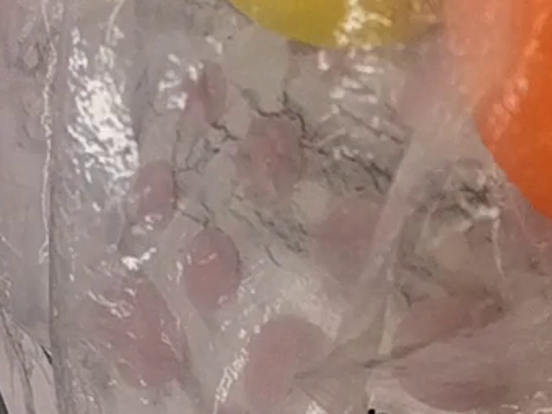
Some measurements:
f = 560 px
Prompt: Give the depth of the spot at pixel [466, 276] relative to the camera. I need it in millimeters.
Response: 115 mm.

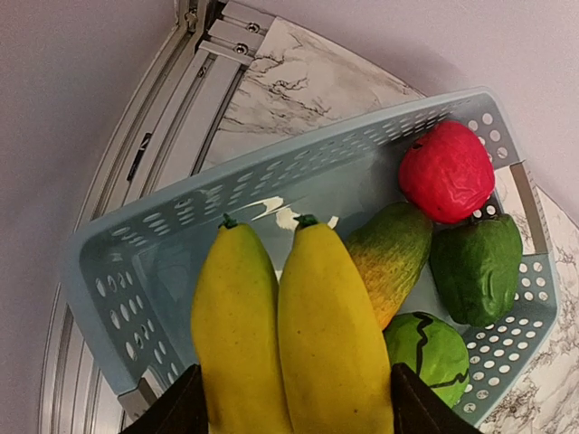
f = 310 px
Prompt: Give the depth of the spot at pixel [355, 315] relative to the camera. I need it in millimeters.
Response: 82 mm.

